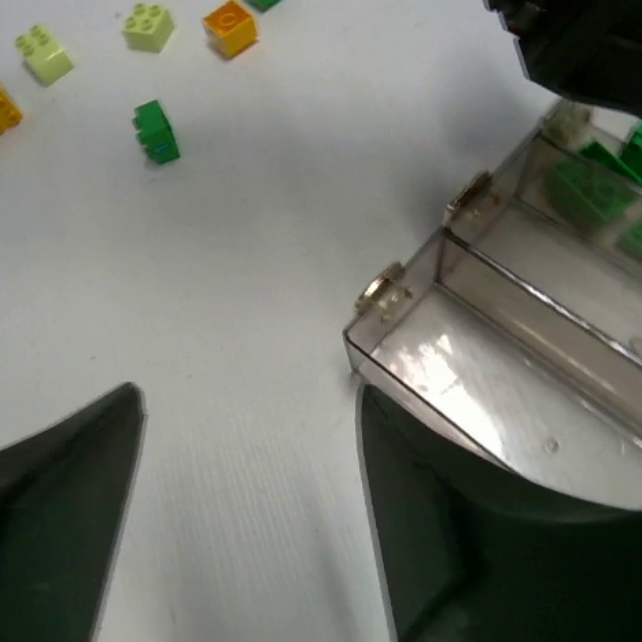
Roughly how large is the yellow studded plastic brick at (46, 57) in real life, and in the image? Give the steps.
Physical size ≈ 5.0 cm
Opposite edges: (25, 32), (60, 75)
Size in pixels = √((60 - 25)² + (75 - 32)²) = 55 px
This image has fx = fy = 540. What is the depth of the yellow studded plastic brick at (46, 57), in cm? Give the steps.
Distance = focal length × physical size / size in pixels = 540 × 5.0 / 55 = 49.1 cm
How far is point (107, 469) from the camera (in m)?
0.12
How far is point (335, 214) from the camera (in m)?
0.37
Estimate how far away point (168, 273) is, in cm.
38.1
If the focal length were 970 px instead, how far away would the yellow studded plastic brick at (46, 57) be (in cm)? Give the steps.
Distance = focal length × physical size / size in pixels = 970 × 5.0 / 55 = 88.2 cm
